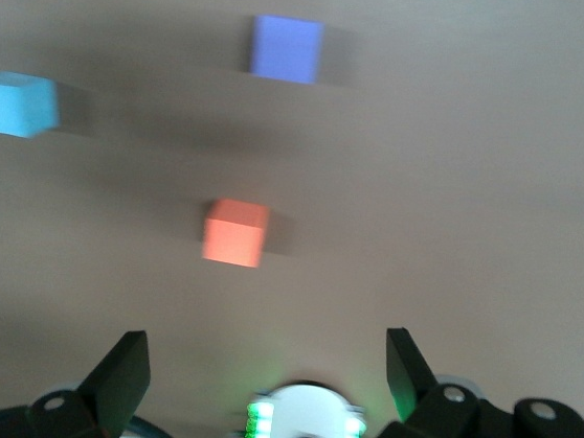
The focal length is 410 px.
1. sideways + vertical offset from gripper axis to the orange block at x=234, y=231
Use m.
left 0.06, down 0.03
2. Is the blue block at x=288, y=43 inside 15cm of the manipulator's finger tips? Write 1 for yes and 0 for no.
0
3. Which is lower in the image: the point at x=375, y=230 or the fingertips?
the fingertips
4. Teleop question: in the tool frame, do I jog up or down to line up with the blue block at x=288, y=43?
up
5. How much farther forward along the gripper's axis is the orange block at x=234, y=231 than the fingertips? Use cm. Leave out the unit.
34
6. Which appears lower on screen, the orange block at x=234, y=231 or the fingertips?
the fingertips
